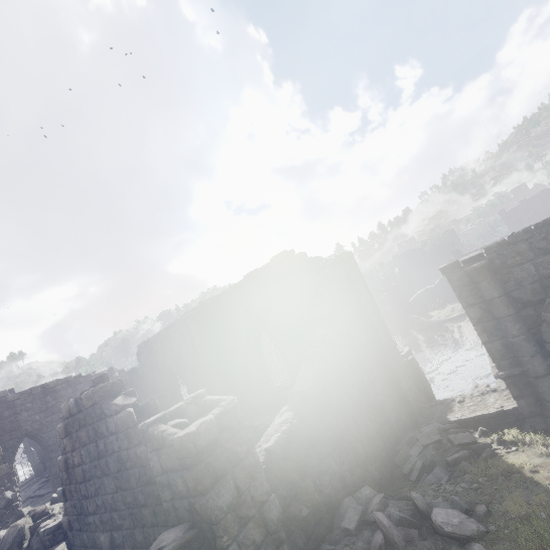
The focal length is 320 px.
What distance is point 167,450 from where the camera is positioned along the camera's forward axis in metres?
5.82

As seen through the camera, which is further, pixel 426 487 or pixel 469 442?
pixel 469 442

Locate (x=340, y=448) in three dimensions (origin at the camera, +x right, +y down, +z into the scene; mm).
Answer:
(1831, 4813, 8941)

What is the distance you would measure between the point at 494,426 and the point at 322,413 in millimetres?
6160

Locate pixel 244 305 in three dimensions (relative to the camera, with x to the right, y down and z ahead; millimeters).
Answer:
(-1655, 1729, 17698)

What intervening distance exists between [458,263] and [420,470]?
6451 mm

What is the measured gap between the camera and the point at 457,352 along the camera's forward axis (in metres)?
31.6

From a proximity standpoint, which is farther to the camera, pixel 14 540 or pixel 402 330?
pixel 402 330

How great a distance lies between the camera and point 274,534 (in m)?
5.98

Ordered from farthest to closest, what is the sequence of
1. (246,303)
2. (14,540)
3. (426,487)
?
(246,303) → (14,540) → (426,487)

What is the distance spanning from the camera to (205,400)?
684 cm

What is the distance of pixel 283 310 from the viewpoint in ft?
53.3

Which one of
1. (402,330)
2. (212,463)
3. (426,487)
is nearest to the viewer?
(212,463)

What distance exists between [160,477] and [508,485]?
7.88 m

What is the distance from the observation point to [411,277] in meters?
77.7

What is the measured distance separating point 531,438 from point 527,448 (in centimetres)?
55

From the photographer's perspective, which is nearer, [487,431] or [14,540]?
[487,431]

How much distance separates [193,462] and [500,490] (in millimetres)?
7128

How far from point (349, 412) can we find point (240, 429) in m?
4.83

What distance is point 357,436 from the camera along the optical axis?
9.65 m

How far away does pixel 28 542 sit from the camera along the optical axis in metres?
11.6

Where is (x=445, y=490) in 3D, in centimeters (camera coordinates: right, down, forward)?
(438, 552, 826)

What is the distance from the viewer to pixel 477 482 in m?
8.14
